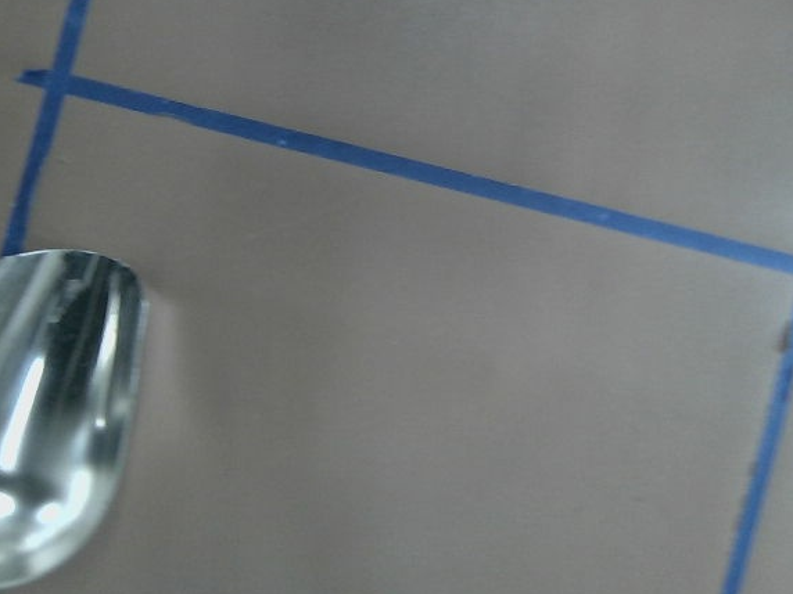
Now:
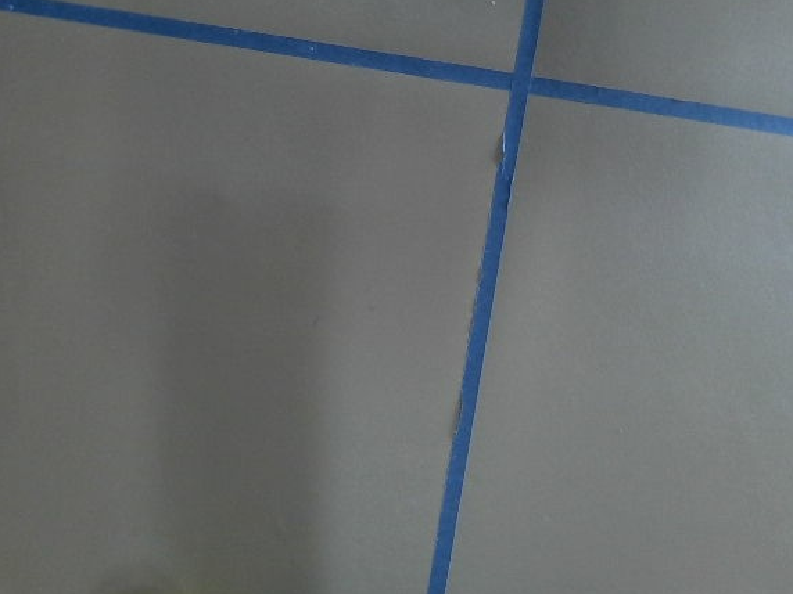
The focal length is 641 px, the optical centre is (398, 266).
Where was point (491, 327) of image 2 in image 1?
[762, 523]
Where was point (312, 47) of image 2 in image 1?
[604, 214]
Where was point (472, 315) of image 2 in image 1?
[744, 509]
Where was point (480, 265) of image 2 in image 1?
[757, 457]
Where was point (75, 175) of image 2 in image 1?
[337, 329]
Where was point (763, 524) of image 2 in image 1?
out of view
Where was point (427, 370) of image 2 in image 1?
[693, 566]
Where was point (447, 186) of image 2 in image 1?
[730, 371]
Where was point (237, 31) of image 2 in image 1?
[527, 189]
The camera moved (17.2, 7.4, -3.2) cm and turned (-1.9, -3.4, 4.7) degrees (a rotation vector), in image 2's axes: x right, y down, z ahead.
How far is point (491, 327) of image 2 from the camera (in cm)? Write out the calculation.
Same point in image 1: (762, 523)
Lens distortion: small
With the camera's turn undone = (762, 523) rotated by (1.9, 3.4, -4.7) degrees = (829, 475)
Parallax in x = 829 - 491 = 338 px
Pixels from centre = 829 - 398 = 431 px
Depth = (focal length · move right - pixels from centre · move ahead) / parallax = (641 · 17.2 - 431 · (-3.2)) / 338 = (11025.2 - (-1379.2)) / 338 = 12404.4 / 338 = 36.7 cm
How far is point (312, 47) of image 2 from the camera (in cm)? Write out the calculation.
Same point in image 1: (604, 214)
Lens distortion: small
With the camera's turn undone = (604, 214) rotated by (1.9, 3.4, -4.7) degrees = (642, 172)
Parallax in x = 642 - 312 = 330 px
Pixels from centre = 642 - 398 = 244 px
Depth = (focal length · move right - pixels from centre · move ahead) / parallax = (641 · 17.2 - 244 · (-3.2)) / 330 = (11025.2 - (-780.8)) / 330 = 11806 / 330 = 35.8 cm
